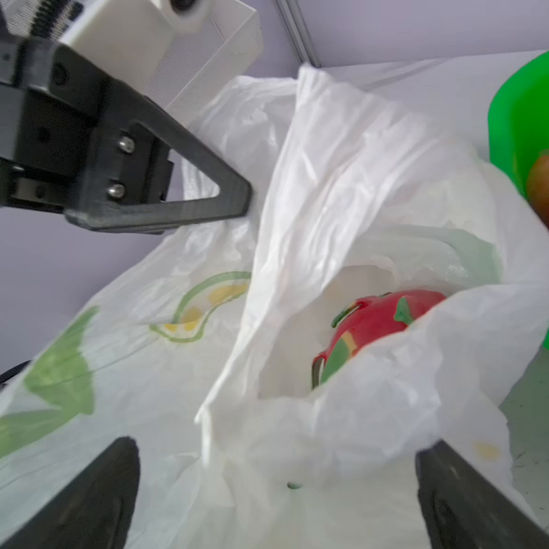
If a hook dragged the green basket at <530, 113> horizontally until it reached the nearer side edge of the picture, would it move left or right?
right
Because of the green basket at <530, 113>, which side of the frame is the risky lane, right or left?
right
